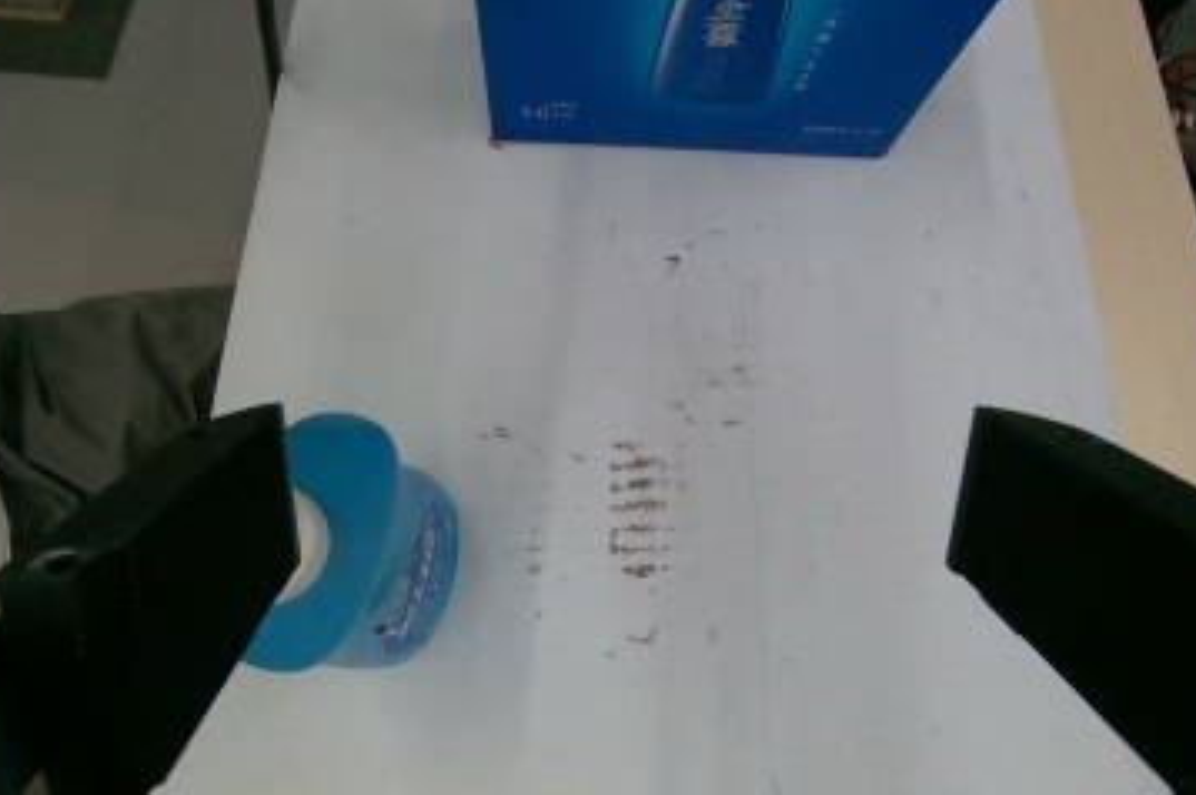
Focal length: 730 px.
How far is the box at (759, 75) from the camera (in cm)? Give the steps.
Physical span ≈ 24.1 cm
Opposite edges: (486, 75), (940, 75)
Apparent span = 940 − 486 = 454 px
Depth = focal length × physical span / apparent span = 730 × 24.1 / 454 = 38.8 cm
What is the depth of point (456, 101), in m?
0.461
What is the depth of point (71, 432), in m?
0.483
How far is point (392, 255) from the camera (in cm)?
42.9
